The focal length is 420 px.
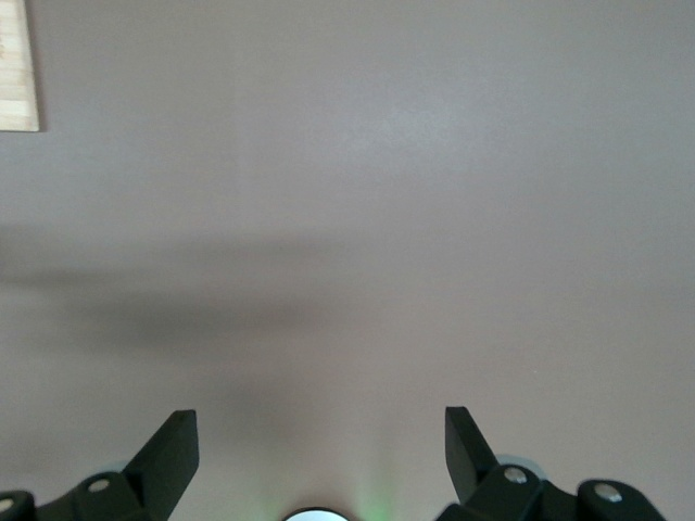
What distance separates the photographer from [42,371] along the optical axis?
2.012ft

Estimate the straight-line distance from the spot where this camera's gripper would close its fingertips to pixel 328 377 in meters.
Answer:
0.473

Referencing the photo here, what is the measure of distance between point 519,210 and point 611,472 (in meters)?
0.454

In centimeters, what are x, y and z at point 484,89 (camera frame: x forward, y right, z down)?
(54.7, 17.6, -22.6)

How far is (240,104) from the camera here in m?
0.547

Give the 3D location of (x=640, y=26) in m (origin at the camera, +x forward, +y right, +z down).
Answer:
(0.535, 0.372, -0.303)

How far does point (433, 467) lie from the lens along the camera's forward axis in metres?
0.655

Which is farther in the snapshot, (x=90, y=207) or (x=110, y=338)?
(x=110, y=338)

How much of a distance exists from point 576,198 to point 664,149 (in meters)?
0.132

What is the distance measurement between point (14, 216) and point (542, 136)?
2.377 ft

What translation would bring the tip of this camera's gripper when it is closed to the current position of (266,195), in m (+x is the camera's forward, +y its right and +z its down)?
(0.406, -0.103, -0.150)

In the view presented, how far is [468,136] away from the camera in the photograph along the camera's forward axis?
559mm

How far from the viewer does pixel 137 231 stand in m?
0.576

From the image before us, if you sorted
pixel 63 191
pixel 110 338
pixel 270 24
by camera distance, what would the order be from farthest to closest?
1. pixel 110 338
2. pixel 63 191
3. pixel 270 24

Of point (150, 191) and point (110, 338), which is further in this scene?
point (110, 338)

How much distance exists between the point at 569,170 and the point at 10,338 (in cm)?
82.6

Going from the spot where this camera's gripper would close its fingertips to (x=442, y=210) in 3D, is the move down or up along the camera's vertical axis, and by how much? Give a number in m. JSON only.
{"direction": "up", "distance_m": 0.131}

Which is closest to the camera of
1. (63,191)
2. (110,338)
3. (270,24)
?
(270,24)

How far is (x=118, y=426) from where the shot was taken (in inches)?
24.92

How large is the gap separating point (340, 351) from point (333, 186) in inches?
9.36

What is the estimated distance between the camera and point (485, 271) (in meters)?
0.595

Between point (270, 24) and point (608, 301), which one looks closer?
point (270, 24)

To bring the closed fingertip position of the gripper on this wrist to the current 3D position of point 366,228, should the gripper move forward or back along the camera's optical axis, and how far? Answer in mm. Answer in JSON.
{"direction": "forward", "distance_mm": 417}

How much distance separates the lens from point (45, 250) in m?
0.579

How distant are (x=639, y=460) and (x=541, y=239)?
1.315 ft

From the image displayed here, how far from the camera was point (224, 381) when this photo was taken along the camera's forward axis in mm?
621

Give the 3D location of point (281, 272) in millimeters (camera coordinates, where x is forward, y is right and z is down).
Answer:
(591, -96, 15)
